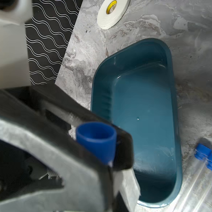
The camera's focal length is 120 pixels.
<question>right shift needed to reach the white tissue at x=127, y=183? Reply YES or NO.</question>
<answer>YES</answer>
